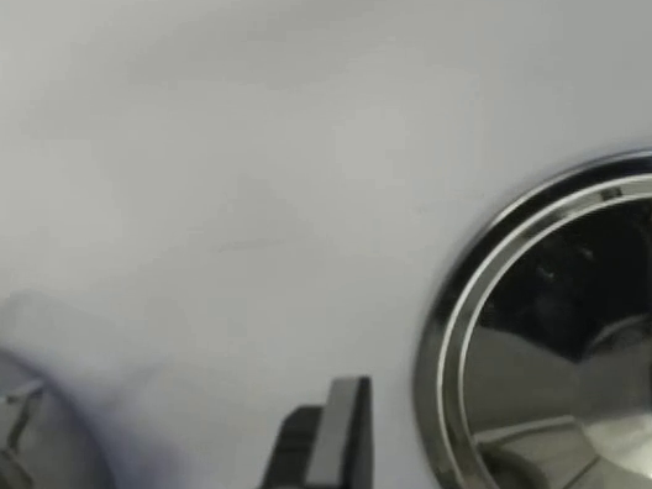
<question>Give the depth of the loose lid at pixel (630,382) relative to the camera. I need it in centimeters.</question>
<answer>Approx. 17.9 centimeters</answer>
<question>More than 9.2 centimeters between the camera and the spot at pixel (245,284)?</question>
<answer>Yes</answer>
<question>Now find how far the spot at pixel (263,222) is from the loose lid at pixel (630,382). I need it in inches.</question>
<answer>Approx. 3.3 inches</answer>
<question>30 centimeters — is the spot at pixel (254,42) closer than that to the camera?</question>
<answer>Yes</answer>
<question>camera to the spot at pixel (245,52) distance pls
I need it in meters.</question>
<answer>Approx. 0.185 meters</answer>
